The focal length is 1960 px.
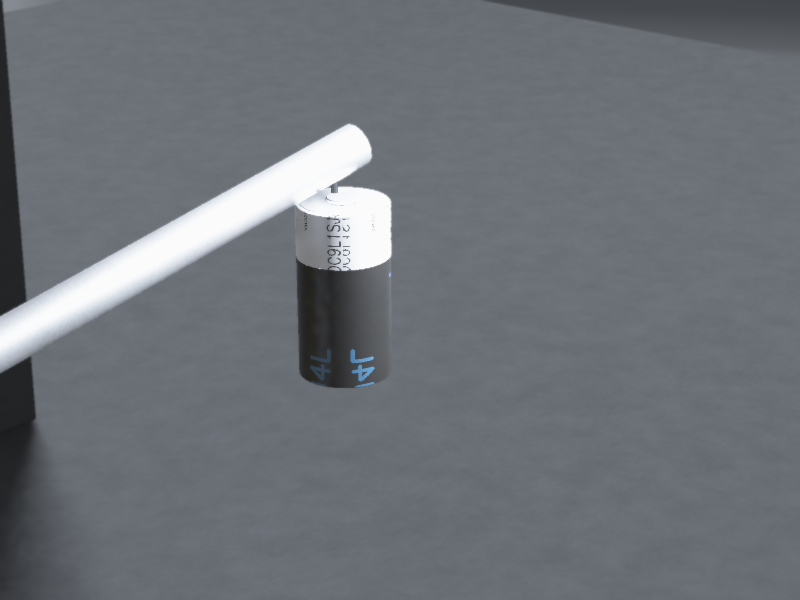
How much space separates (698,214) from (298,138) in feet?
3.515

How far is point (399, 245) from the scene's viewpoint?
4.000m

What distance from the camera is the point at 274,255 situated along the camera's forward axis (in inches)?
155.46

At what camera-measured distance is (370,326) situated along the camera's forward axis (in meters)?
0.534

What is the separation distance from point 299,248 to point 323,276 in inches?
0.43

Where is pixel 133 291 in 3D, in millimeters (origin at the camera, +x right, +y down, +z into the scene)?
(-67, -2, 493)

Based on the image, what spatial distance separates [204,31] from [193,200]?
165.2 cm

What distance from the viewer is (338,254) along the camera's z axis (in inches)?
20.64

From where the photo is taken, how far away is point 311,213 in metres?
0.523

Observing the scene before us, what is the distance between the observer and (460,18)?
19.589 feet

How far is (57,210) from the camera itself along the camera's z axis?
13.891 feet

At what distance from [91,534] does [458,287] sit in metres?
1.154

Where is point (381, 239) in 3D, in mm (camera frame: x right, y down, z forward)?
(-5, -16, 529)

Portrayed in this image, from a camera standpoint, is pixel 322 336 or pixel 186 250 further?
pixel 322 336

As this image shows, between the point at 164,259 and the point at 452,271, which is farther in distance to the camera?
the point at 452,271

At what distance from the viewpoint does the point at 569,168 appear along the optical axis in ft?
14.747

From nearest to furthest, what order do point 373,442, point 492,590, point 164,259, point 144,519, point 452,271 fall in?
point 164,259 → point 492,590 → point 144,519 → point 373,442 → point 452,271
